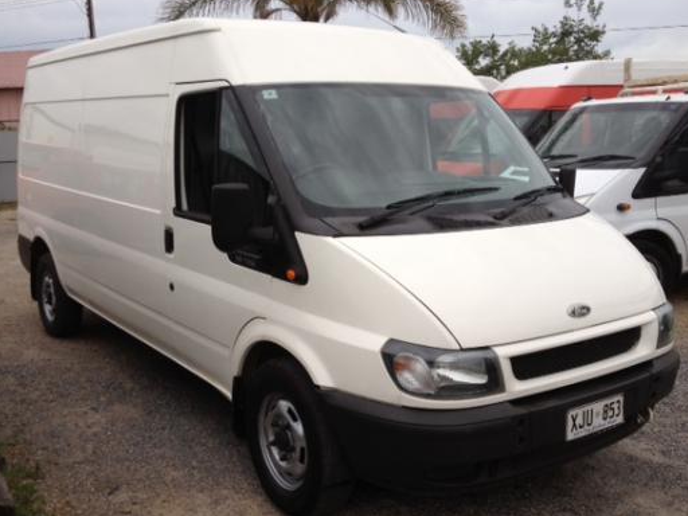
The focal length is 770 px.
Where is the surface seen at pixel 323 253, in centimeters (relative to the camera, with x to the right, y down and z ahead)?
(-9, -2, 323)

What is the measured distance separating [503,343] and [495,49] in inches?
1206

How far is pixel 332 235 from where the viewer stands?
325cm

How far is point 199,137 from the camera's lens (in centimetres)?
408

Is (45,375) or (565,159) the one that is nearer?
(45,375)

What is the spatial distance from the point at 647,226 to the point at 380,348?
15.5 feet

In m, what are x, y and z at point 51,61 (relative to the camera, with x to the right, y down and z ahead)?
(-2.37, -1.59, 6.19)

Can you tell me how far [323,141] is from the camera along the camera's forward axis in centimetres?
364

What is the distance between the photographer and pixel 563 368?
3.17m

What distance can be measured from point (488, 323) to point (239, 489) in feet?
5.40

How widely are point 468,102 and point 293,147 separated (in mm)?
1268

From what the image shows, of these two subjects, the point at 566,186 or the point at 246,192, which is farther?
the point at 566,186

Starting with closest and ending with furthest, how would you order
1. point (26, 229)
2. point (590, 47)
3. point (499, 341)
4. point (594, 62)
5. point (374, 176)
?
point (499, 341) → point (374, 176) → point (26, 229) → point (594, 62) → point (590, 47)

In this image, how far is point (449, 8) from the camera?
13907mm

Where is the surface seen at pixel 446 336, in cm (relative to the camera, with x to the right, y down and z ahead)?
(39, 30, 293)

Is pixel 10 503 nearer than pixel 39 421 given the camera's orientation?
Yes

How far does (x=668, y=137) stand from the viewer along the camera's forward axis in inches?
277

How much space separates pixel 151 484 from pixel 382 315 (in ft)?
5.56

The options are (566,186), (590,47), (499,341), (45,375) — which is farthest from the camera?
(590,47)

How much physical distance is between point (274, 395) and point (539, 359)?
1.21 metres

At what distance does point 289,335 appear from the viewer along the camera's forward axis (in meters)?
3.39

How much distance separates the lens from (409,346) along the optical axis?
296 cm

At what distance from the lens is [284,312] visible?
345 cm
